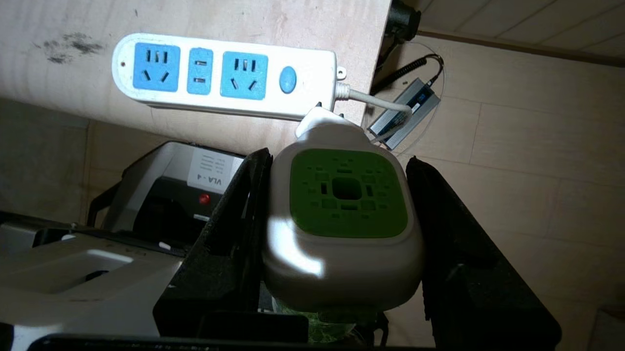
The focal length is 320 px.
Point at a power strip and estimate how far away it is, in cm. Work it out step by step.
Location: (177, 72)
Opposite edges: (112, 66), (335, 87)
Size in pixels = sqrt((335 - 112)**2 + (87 - 66)**2) = 224 px
Physical size ~ 17.0 cm
Distance = focal length * physical size / size in pixels = 320 * 17.0 / 224 = 24.3 cm
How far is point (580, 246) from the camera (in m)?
0.963
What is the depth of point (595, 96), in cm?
97.5
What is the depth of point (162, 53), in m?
0.233
